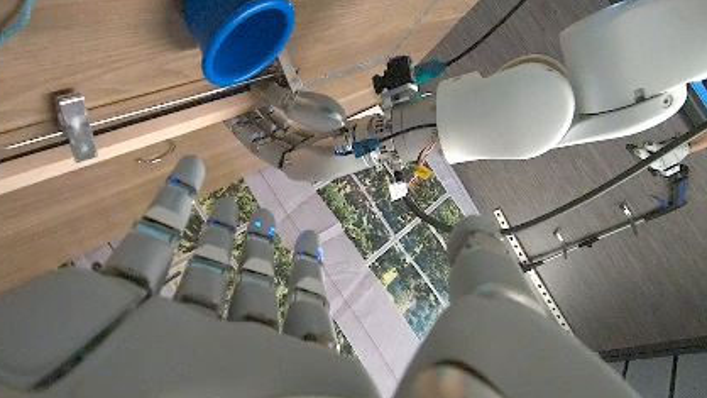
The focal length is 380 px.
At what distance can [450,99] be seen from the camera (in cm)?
35.4

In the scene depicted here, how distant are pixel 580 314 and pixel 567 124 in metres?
2.10

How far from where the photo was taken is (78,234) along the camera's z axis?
0.46 meters

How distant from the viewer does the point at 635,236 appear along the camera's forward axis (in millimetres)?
1862

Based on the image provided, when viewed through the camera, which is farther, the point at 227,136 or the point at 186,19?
the point at 227,136

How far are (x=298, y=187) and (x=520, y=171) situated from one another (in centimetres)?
155.7

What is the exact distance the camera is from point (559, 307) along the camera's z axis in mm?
2122

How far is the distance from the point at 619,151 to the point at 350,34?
1.73 m

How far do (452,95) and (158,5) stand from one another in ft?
0.81

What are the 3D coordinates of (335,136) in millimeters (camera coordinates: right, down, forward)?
(-22, -61, 411)

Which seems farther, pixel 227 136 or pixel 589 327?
pixel 589 327

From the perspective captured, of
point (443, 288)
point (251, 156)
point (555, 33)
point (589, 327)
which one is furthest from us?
point (589, 327)

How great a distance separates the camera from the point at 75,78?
10.11 inches

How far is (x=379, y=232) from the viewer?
913mm

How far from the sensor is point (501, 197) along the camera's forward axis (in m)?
2.15

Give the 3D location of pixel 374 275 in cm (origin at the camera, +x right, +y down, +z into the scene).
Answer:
(4.3, 16.0, 84.3)

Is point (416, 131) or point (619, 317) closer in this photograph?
point (416, 131)

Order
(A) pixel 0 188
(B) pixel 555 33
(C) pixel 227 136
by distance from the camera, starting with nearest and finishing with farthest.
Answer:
(A) pixel 0 188 < (C) pixel 227 136 < (B) pixel 555 33

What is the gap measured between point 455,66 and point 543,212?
2.688 ft

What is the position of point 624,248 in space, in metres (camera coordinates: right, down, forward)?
(1.235, 0.222, 1.894)

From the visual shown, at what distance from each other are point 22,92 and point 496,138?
360 millimetres

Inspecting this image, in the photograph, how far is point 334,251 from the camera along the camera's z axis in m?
0.81

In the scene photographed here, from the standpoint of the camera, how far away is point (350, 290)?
0.79 metres
